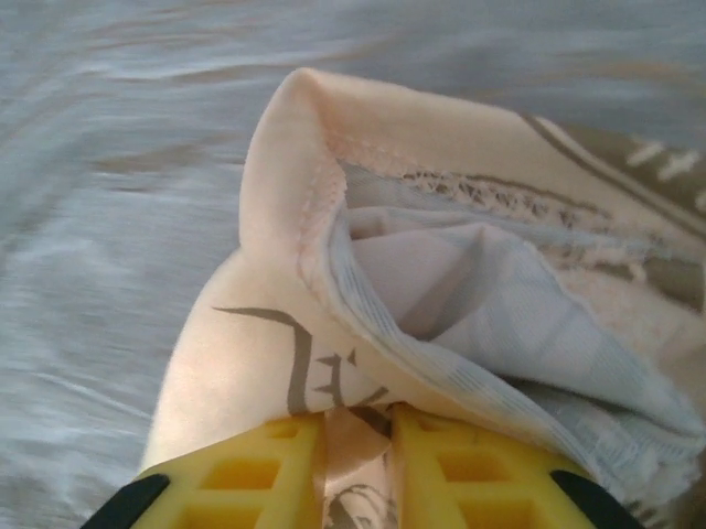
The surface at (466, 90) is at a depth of 3.4 in.
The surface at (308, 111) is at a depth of 4.0 in.
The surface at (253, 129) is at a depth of 4.3 in.
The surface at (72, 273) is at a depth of 5.7 in.
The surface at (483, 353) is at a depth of 3.3 in.
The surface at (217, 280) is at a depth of 4.0 in.
